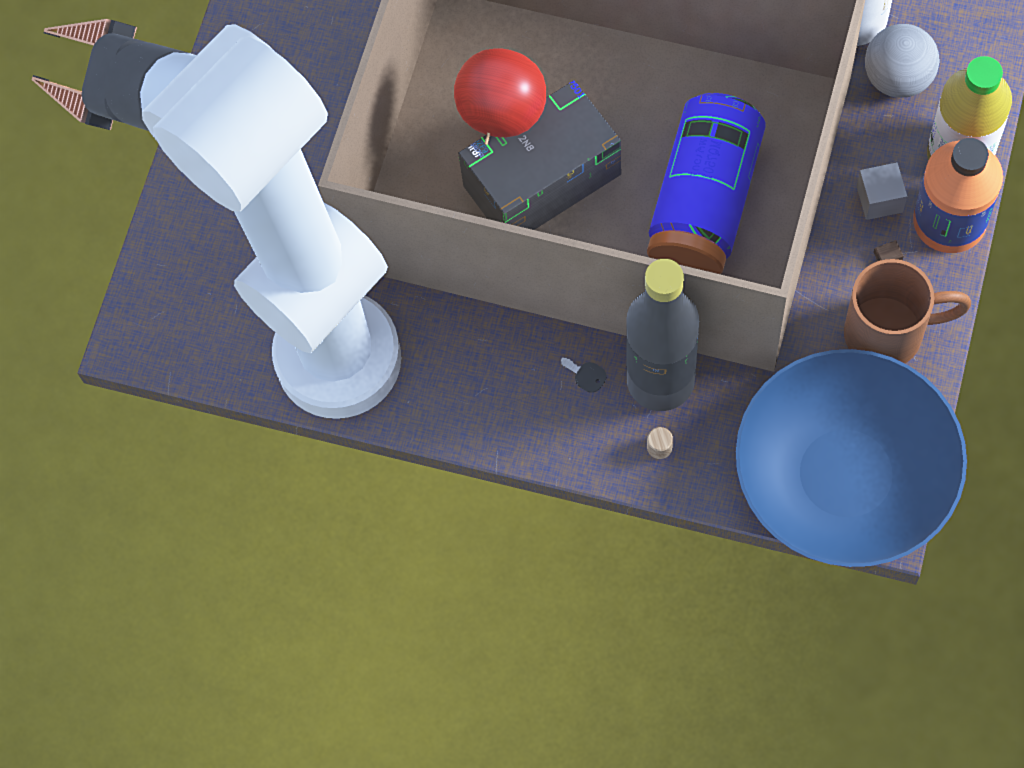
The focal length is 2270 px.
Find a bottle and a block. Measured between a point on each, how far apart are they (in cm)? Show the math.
Bottle: at (662, 340), depth: about 185.0 cm
Block: at (881, 191), depth: about 201.8 cm
Gap in the image plane: about 24.6 cm
Depth gap = 201.8 - 185.0 = 16.8 cm
Total distance = sqrt(gap in the image plane^2 + depth gap^2) = sqrt(24.6^2 + 16.8^2) = 29.8 cm
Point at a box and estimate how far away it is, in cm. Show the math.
Position in the image: (543, 162)
Edges: (476, 203), (605, 121)
Size in the image = sqrt((605 - 476)^2 + (203 - 121)^2) = 153 px
Actual size: about 13.7 cm
Distance from the camera = focal length * actual size / size in the image = 2270 * 13.7 / 153 = 203.3 cm
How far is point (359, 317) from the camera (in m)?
1.906
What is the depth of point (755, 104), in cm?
208.9
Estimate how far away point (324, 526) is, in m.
2.843
